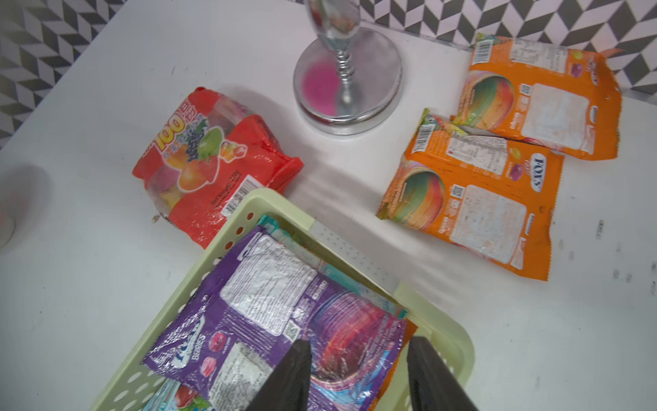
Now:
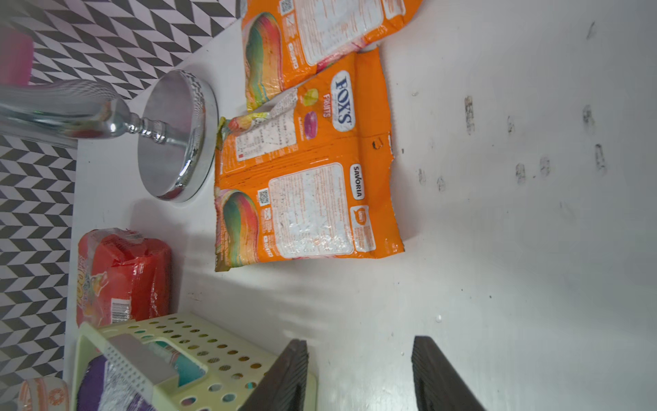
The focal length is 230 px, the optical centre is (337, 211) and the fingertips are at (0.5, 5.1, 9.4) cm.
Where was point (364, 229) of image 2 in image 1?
[521, 254]
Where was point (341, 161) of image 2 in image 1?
[527, 207]
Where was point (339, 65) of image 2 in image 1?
[540, 149]
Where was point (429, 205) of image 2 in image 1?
[561, 262]
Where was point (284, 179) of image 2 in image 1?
[483, 191]
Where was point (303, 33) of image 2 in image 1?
[529, 114]
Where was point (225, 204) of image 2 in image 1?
[415, 174]
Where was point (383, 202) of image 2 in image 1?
[540, 245]
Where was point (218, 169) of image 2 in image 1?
[414, 143]
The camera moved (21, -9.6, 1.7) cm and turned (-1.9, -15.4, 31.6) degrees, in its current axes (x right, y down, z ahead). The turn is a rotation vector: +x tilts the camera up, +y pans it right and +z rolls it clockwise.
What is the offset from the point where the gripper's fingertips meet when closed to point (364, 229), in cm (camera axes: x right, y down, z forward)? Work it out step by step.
In image 1: (521, 254)
Lens distortion: small
Corrected for the turn = (521, 254) rotated by (1.9, 15.4, -31.6) degrees = (643, 102)
Disparity in x = 643 - 364 = 279 px
Pixels from centre = 643 - 337 = 306 px
Depth = (focal length * move right - pixels from centre * move ahead) / disparity = (230 * 21 - 306 * 1.7) / 279 = (4830 - 520.2) / 279 = 4309.8 / 279 = 15.4 cm
Right of the camera = (x - centre x) * depth / focal length = (364 - 337) * 15.4 / 230 = 1.8 cm
Down from the camera = (y - centre y) * depth / focal length = (229 - 211) * 15.4 / 230 = 1.2 cm
From the fingertips = (right, down, depth) - fingertips = (1.8, 1.2, 15.4) - (0.5, 5.1, 9.4) = (1.3, -3.9, 6.0) cm
Would the fingertips close on that exact spot? no
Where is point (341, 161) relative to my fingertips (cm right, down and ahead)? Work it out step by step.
In image 1: (527, 207)
Lens distortion: small
Corrected for the turn = (527, 207) rotated by (1.9, 15.4, -31.6) degrees = (616, 45)
Disparity in x = 616 - 341 = 275 px
Pixels from centre = 616 - 337 = 279 px
Depth = (focal length * move right - pixels from centre * move ahead) / disparity = (230 * 21 - 279 * 1.7) / 275 = (4830 - 474.3) / 275 = 4355.7 / 275 = 15.8 cm
Right of the camera: about 0.2 cm
Down from the camera: about -3.2 cm
From the fingertips = (right, down, depth) - fingertips = (0.2, -3.2, 15.8) - (0.5, 5.1, 9.4) = (-0.3, -8.3, 6.4) cm
Would the fingertips close on that exact spot? no
